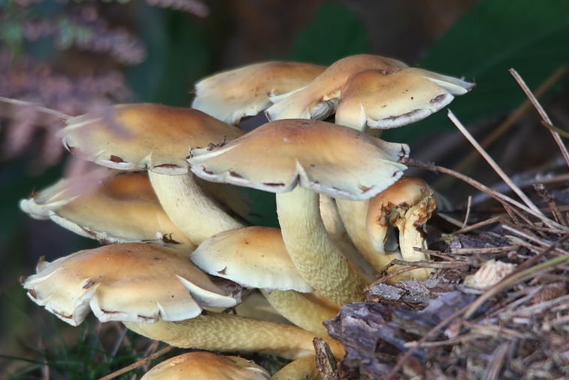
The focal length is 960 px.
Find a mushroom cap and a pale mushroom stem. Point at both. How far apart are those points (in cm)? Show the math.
Mushroom cap: pixel (304, 159), depth ≈ 18.7 cm
Pale mushroom stem: pixel (233, 335), depth ≈ 22.0 cm
Gap in the image plane ≈ 4.2 cm
Depth gap = 22.0 - 18.7 = 3.3 cm
Straight-line distance = sqrt(gap in the image plane^2 + depth gap^2) = sqrt(4.2^2 + 3.3^2) = 5.3 cm
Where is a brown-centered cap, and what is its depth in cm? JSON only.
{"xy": [125, 286], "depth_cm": 19.6}
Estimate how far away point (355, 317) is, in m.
0.198
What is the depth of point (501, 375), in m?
0.175
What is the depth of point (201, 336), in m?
0.219
